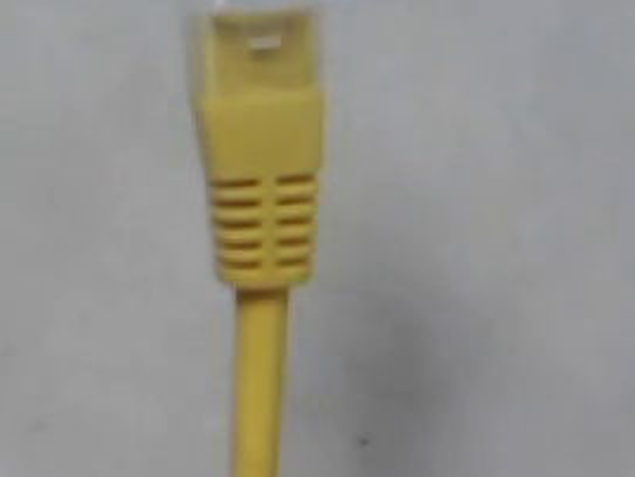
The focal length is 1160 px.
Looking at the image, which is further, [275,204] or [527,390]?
[527,390]

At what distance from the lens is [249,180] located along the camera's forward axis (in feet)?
0.338

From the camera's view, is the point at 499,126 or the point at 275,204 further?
the point at 499,126

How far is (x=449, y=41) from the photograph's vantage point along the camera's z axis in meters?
0.163

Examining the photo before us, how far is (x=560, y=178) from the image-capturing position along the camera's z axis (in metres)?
0.165

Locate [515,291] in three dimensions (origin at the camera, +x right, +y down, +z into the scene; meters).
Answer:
(0.028, 0.008, 0.166)

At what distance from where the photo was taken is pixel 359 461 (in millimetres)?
165

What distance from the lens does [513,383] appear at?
16.6cm

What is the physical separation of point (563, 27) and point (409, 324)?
0.046m

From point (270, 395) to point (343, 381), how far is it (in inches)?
2.12

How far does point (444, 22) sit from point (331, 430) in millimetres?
59

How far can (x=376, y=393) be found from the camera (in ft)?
0.540

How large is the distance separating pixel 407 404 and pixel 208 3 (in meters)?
0.083

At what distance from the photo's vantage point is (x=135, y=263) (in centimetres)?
15.9

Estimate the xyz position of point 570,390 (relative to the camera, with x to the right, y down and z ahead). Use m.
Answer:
(0.036, 0.022, 0.167)

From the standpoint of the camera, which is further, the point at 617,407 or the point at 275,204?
the point at 617,407

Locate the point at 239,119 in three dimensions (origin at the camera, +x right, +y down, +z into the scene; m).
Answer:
(-0.007, -0.010, 0.101)

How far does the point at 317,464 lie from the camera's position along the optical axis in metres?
0.164

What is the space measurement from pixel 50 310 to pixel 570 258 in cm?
7.3

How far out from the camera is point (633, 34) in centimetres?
16.5
